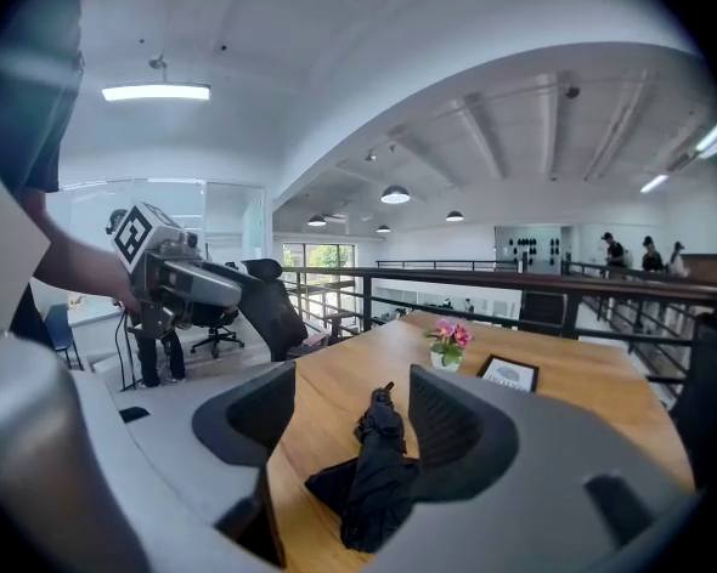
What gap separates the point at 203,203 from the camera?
208.6cm

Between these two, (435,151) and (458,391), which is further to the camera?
(435,151)

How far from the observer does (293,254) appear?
5.706m

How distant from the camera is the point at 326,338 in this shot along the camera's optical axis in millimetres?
1241

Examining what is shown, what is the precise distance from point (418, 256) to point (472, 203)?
2550 mm

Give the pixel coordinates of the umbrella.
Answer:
(380, 470)

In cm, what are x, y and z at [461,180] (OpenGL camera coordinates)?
(302.6, 306.9, -452.1)

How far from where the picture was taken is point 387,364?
1.689 feet

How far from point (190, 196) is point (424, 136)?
4274 mm

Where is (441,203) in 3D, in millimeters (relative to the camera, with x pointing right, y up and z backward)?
(2722, 2679, -5382)

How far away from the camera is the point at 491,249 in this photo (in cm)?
504.5

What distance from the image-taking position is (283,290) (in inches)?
54.11

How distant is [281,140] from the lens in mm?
2477

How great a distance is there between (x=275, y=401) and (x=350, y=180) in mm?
5422

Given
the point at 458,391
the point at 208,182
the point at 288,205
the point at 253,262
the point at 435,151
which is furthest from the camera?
the point at 288,205

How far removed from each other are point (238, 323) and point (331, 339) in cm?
254.6

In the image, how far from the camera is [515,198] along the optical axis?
4.026 metres

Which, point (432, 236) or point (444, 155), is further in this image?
point (432, 236)
